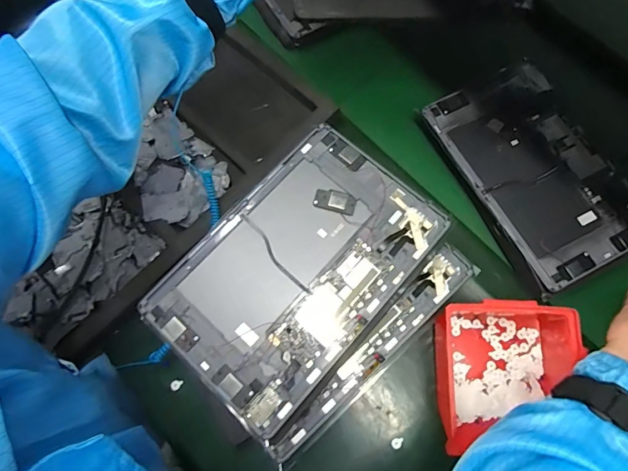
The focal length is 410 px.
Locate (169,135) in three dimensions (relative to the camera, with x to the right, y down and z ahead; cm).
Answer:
(-17.3, -12.0, 49.1)

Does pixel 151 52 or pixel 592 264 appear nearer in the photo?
pixel 151 52

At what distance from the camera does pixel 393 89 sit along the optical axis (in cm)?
51.7

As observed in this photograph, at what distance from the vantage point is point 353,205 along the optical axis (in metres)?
0.400

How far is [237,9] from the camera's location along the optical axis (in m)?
0.363

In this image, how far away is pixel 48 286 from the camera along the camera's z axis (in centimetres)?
44.4

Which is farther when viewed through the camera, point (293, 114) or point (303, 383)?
point (293, 114)

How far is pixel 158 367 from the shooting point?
43.7 centimetres

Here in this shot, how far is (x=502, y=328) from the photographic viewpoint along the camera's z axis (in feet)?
1.410

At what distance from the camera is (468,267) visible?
0.402 metres

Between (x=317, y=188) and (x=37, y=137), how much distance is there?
0.758ft

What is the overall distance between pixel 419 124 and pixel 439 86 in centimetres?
5.4

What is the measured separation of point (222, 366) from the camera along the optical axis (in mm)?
360

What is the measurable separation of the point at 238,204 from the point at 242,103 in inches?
6.79

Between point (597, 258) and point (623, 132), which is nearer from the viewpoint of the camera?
point (597, 258)

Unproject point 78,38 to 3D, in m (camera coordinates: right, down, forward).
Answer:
(-0.174, -0.146, 0.304)

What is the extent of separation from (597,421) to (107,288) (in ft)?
1.487

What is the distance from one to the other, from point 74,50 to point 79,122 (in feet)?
0.167

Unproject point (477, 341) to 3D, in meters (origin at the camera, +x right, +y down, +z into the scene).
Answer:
(0.171, 0.110, 0.427)

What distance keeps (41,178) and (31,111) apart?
45 millimetres

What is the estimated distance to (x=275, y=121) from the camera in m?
0.493

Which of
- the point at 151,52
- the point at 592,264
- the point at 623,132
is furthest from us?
the point at 623,132

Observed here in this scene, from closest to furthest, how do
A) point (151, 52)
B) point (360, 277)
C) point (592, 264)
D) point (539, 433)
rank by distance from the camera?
point (539, 433) → point (151, 52) → point (360, 277) → point (592, 264)
